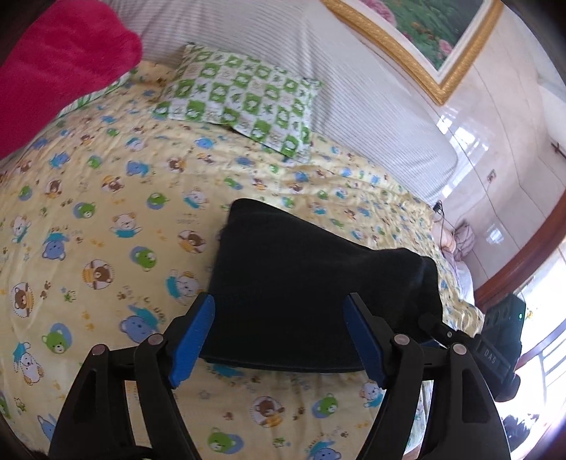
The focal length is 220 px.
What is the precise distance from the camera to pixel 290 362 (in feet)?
0.446

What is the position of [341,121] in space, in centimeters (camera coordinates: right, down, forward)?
(18.5, -33.7, 56.4)

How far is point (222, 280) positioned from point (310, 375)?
0.429 feet

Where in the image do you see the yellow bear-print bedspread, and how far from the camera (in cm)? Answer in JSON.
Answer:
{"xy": [106, 226], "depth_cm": 17.4}

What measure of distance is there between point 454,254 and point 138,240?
1.955 meters

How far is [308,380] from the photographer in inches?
7.11

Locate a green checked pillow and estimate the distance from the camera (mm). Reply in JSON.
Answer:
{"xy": [241, 103], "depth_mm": 385}

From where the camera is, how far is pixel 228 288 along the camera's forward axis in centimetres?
16.2

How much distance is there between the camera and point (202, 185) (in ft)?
0.929

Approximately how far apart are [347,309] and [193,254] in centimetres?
16.8

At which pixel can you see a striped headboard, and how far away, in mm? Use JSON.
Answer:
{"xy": [354, 96], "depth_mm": 516}

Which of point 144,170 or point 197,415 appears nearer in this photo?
point 197,415

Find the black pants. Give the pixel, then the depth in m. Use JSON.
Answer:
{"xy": [304, 283], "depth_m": 0.170}

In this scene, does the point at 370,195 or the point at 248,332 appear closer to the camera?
the point at 248,332

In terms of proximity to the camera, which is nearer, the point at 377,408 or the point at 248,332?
the point at 248,332

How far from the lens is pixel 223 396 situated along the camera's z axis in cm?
14.0

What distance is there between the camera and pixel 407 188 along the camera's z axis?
0.741 metres

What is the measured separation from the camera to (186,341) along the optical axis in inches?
2.86

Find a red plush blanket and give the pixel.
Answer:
[60, 67]

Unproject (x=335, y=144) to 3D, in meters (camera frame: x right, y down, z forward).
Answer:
(0.162, -0.261, 0.573)

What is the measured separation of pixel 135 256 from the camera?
6.97 inches

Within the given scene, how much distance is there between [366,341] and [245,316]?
9.4cm
